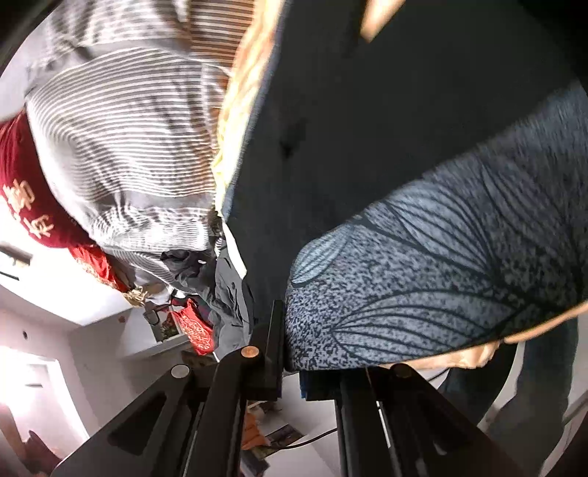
Q: Can you tell how far the point at (x=225, y=386) is from the camera? Use mm.
A: ~61 mm
Q: Who's closer to the camera, the point at (x=176, y=83) or the point at (x=123, y=141)?
A: The point at (x=176, y=83)
Q: Work out how far the point at (x=359, y=178) is from the camera's viewpoint. Use mm.
A: ~153 mm
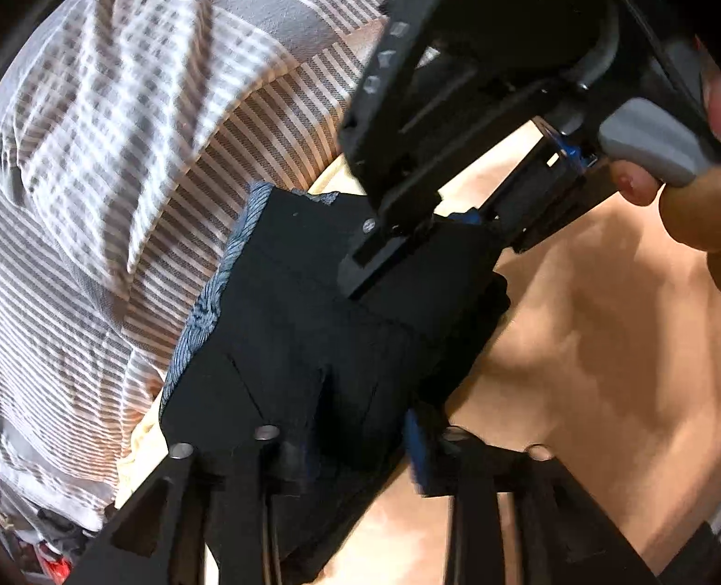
Q: Can you tell how far the point at (x=496, y=338) is from the camera? Use mm.
A: ~123 mm
Q: Who's closer to the camera, the point at (x=520, y=378) or the point at (x=250, y=75)?
A: The point at (x=520, y=378)
Q: Work out how far the point at (x=285, y=128) is from the camera's viewpoint. Use mm.
A: ~246 mm
